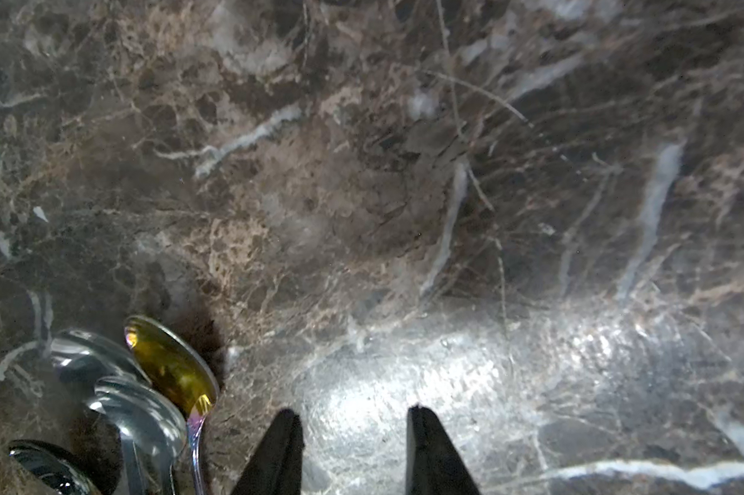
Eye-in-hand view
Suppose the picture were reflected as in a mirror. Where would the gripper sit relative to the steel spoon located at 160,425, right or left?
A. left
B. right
A.
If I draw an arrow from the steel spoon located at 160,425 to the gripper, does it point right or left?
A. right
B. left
A.
